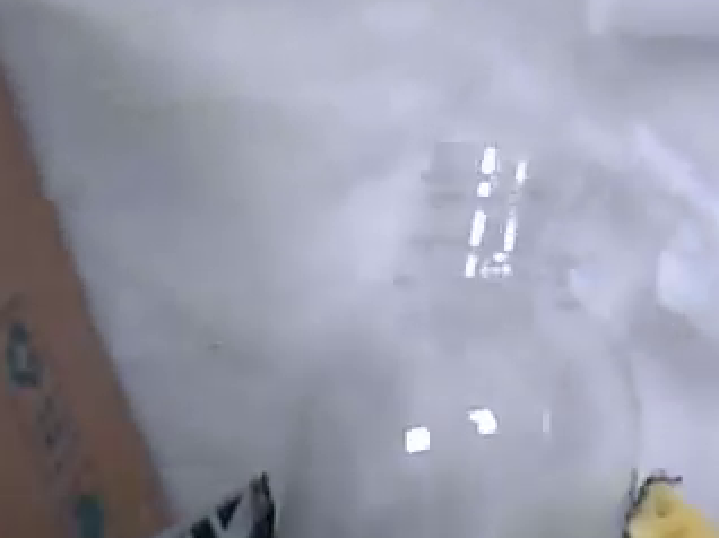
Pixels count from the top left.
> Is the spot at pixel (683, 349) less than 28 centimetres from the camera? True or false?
true
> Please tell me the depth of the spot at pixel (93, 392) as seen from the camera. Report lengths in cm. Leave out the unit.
13.4
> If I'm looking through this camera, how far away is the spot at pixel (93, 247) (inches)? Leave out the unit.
5.4
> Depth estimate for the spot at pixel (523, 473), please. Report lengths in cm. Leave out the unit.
14.3
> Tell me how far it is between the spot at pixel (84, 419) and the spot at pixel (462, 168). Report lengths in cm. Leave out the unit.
5.8
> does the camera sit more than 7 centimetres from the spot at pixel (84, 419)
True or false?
true
